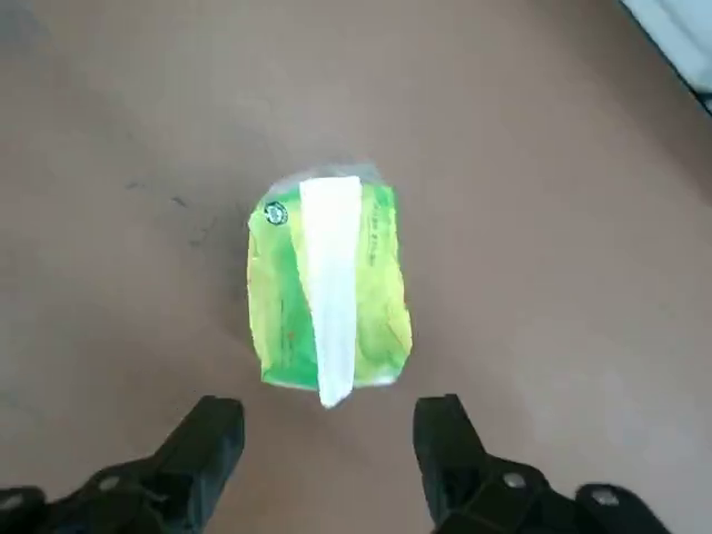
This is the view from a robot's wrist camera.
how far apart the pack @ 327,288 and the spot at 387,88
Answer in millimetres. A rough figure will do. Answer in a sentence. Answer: The 3D distance between the pack @ 327,288 and the spot at 387,88 comes to 151 millimeters.
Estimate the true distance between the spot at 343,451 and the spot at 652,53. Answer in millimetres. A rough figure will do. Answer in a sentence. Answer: The segment joining the spot at 343,451 and the spot at 652,53 has a length of 384 millimeters.
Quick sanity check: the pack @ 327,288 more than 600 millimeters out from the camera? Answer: no
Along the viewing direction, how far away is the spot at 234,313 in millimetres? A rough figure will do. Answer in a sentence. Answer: Relative to the camera, the spot at 234,313 sits at a depth of 319 millimeters.
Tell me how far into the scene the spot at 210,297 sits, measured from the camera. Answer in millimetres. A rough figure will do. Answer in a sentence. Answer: From the viewpoint of this photo, the spot at 210,297 is 315 millimeters away.
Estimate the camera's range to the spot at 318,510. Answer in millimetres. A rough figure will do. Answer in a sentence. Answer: In this image, the depth of the spot at 318,510 is roughly 352 millimeters.
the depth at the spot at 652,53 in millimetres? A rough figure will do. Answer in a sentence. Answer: Seen from the camera, the spot at 652,53 lies at a depth of 316 millimeters.
